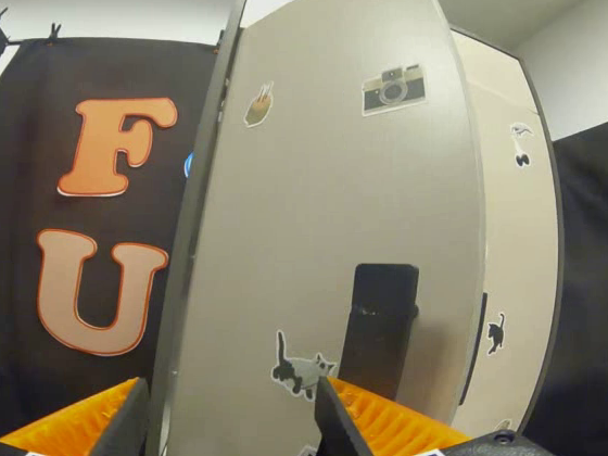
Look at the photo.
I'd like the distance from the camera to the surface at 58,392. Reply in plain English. The depth of the surface at 58,392 is 60.4 centimetres.
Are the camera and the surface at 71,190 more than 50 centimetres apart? yes
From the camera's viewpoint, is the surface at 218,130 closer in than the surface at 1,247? yes
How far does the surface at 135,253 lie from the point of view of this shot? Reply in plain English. As far as I can tell, the surface at 135,253 is 73.6 centimetres from the camera.
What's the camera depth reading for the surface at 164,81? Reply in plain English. The distance between the lens and the surface at 164,81 is 84.3 centimetres.
